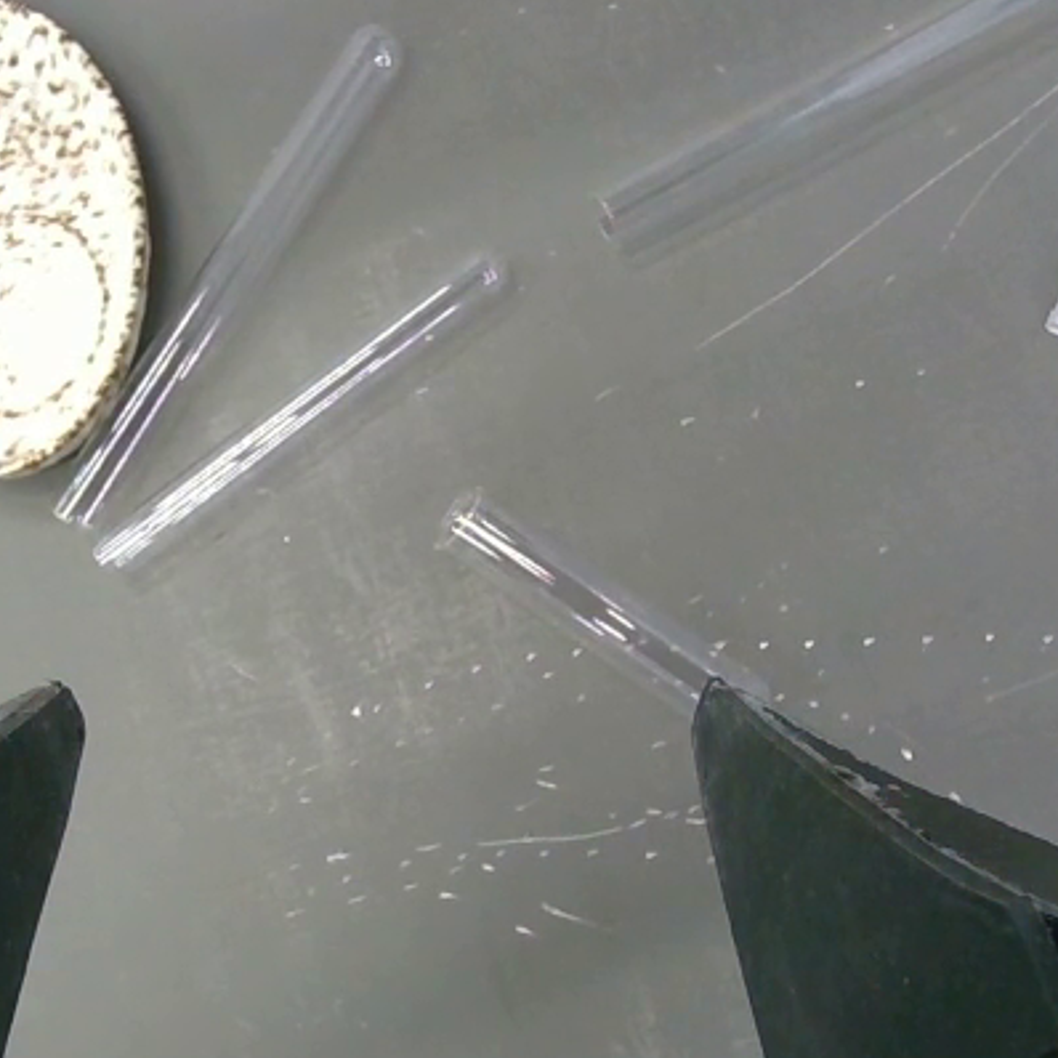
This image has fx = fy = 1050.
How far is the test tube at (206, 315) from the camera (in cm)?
33.0
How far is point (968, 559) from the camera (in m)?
0.278
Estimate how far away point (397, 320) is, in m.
0.314
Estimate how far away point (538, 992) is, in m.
0.281
